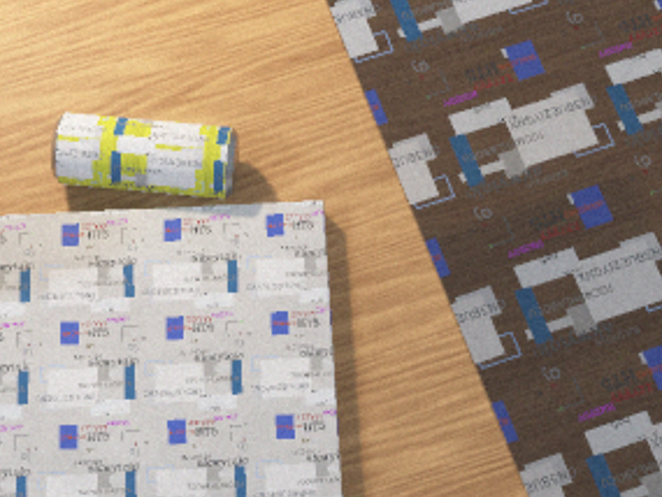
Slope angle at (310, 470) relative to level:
0°
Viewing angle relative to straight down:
20°
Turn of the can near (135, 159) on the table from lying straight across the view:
5°
